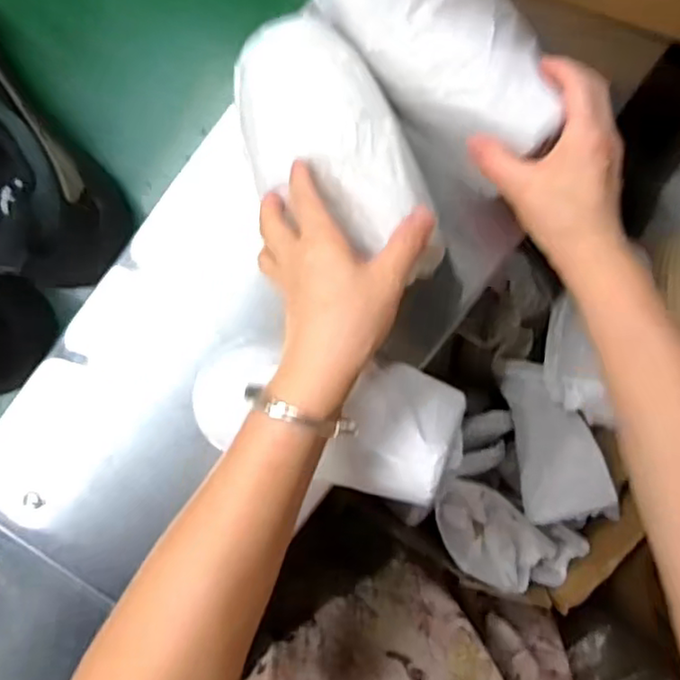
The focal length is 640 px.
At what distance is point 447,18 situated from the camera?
1.388ft

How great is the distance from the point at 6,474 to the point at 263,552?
0.29 metres

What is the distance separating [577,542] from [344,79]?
633 mm

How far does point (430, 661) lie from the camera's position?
72.7 cm

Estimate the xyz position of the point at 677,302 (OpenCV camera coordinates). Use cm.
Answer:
(39.2, -4.3, 72.4)

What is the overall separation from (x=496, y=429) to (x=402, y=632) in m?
0.26

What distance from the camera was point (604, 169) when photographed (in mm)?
384

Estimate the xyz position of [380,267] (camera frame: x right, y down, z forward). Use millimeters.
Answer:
(24, -42, 369)

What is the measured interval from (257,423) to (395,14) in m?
0.29

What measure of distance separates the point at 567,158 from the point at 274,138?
0.19 meters

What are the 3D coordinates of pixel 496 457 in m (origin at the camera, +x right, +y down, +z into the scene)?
(0.185, 0.138, 0.753)

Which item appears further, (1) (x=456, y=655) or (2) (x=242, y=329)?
(1) (x=456, y=655)

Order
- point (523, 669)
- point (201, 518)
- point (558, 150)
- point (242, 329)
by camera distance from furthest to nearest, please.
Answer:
point (523, 669)
point (242, 329)
point (558, 150)
point (201, 518)

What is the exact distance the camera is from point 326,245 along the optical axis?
36.8 cm

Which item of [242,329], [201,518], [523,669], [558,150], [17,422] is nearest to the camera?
[201,518]

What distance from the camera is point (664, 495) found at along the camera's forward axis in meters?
0.33

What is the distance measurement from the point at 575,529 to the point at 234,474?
0.60 m

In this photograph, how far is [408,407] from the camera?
0.45 m

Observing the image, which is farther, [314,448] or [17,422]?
[17,422]

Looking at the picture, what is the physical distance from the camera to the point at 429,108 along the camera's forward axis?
44.0cm

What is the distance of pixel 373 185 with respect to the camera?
41.2cm

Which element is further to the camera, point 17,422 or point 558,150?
point 17,422

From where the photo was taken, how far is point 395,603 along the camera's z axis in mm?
802
